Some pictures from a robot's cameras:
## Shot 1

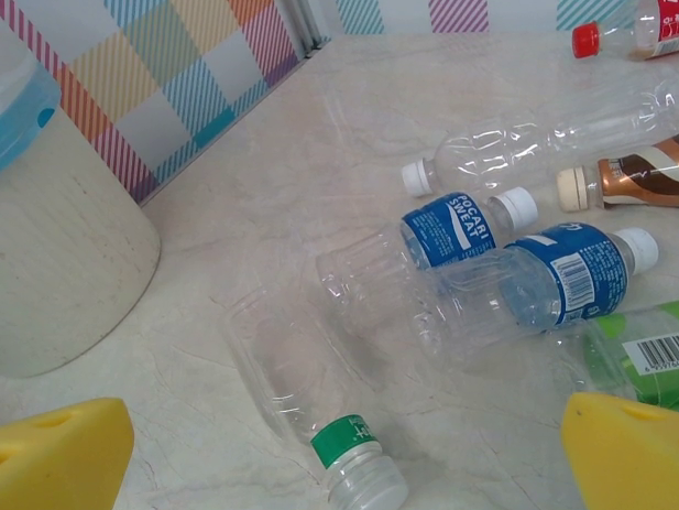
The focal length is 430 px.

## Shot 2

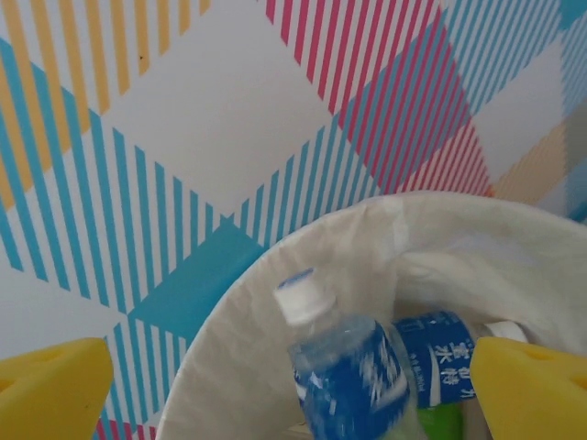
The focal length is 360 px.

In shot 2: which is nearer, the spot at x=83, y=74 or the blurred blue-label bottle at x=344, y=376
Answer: spot at x=83, y=74
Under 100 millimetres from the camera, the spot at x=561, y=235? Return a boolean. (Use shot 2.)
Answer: False
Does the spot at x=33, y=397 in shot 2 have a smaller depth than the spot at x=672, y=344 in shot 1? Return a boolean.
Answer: True
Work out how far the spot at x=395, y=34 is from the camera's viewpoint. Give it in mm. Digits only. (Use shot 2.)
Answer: 202
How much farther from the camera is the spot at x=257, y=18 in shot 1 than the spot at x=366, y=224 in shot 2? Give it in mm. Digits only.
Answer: 498
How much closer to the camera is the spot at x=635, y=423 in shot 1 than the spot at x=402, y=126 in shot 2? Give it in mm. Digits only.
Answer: 166
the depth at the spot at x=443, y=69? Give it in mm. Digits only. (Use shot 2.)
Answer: 229
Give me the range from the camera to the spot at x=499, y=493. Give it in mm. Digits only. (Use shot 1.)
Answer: 233
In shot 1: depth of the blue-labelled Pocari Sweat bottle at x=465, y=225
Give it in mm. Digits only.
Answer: 285
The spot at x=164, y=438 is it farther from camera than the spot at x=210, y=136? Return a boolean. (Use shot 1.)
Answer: False
